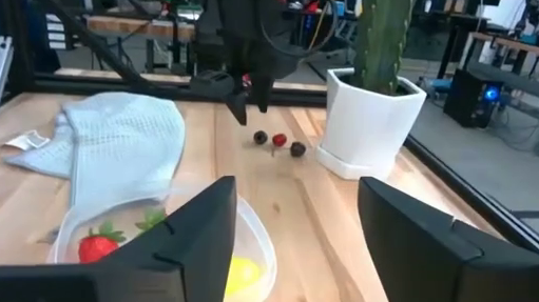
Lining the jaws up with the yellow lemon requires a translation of 32 mm left and 128 mm down.
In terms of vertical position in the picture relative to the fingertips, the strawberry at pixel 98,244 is further down.
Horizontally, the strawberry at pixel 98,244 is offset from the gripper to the left.
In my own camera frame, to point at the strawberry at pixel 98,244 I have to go down.
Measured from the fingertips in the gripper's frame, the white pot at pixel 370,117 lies 115 mm right, 83 mm down and 327 mm forward.
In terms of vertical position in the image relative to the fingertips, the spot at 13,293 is further down.
